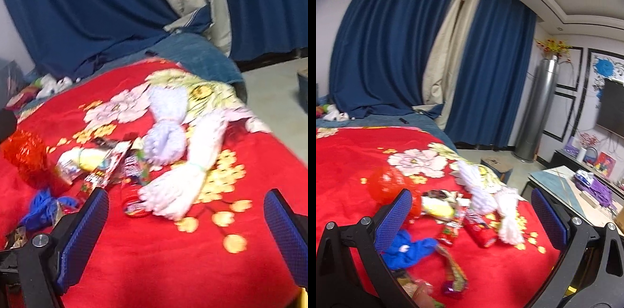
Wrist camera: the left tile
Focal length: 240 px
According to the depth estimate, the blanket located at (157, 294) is 6.8 inches from the camera.
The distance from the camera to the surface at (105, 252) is 8.5 inches.
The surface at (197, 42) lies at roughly 45.0 inches from the camera.
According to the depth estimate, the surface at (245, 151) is 10.1 inches from the camera.
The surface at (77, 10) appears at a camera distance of 56.0 inches.
